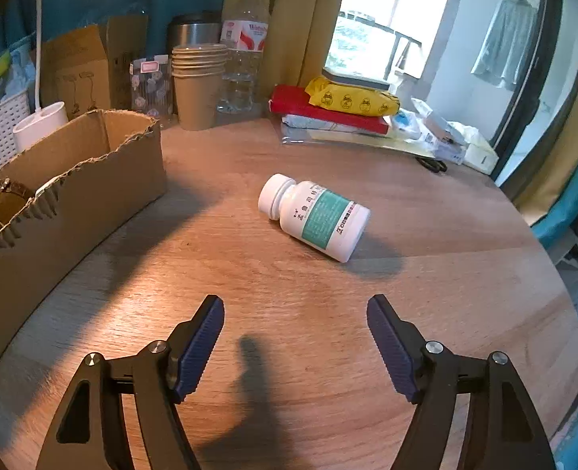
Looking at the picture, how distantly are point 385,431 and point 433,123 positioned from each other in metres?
0.43

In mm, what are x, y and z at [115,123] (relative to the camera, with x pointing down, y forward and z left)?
(-111, 184, 175)

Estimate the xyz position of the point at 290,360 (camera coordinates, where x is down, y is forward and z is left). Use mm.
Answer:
(71, 127, 0)

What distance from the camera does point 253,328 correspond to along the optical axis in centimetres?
13.7

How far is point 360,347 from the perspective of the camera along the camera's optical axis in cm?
13.7

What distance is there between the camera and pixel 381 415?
0.11m

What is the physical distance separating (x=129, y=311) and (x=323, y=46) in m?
0.44

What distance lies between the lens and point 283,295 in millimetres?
156

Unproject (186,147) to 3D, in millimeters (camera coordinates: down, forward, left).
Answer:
(-104, 265, 123)

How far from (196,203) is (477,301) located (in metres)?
0.27

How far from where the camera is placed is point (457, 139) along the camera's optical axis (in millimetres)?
330

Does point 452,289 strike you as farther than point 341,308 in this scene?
Yes

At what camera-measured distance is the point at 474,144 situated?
13.50 inches

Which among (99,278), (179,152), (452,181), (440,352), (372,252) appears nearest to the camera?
(440,352)

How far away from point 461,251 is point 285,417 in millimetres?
224

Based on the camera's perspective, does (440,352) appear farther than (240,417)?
No

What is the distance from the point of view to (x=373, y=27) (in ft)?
4.67

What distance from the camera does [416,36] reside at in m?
1.38

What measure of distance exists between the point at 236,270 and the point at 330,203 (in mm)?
78

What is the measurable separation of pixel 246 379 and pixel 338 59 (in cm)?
230.5

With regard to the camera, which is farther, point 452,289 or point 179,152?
point 179,152

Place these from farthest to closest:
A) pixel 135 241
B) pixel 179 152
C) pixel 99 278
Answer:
pixel 179 152 > pixel 135 241 > pixel 99 278

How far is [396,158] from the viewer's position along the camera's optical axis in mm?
321
